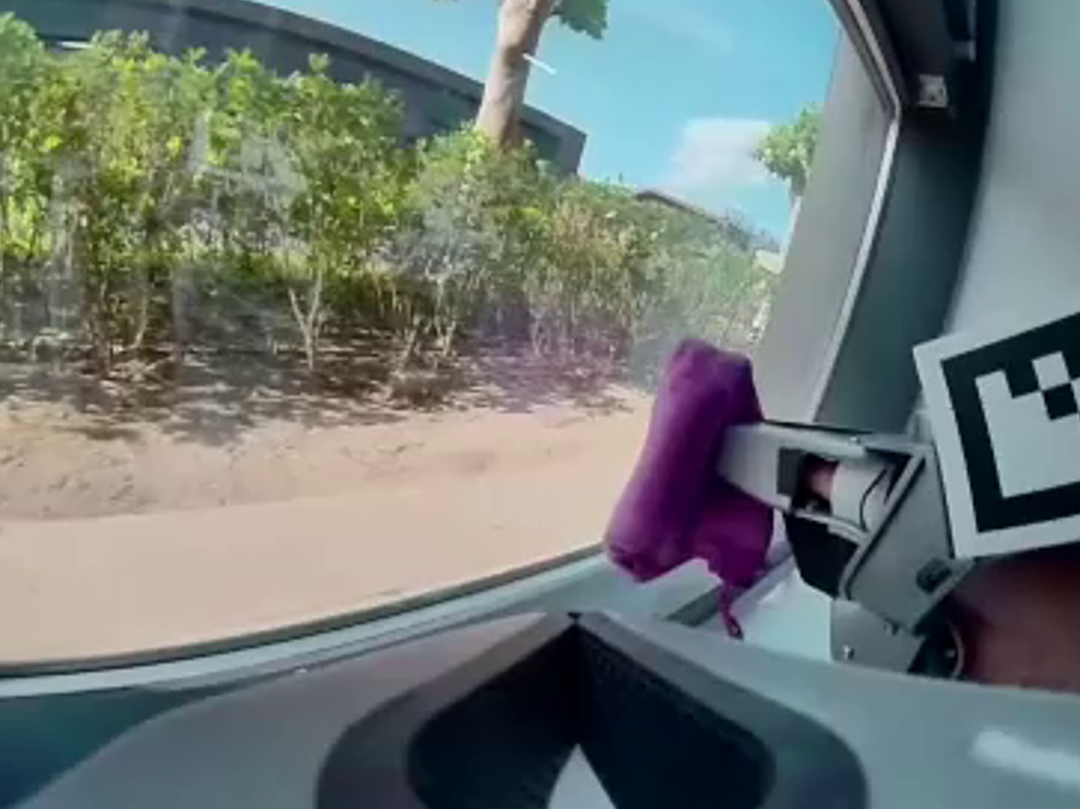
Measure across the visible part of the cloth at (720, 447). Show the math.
Physical size ~ 10.9 cm
Opposite edges: (679, 564), (751, 363)
Apparent size = sqrt((751 - 679)**2 + (564 - 363)**2) = 214 px
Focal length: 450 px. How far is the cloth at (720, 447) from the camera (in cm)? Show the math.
Distance = focal length * physical size / apparent size = 450 * 10.9 / 214 = 22.9 cm
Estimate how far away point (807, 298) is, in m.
0.622
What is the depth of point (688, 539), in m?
0.217
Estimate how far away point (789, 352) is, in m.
0.651
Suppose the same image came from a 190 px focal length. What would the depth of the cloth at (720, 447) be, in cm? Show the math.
Distance = focal length * physical size / apparent size = 190 * 10.9 / 214 = 9.7 cm
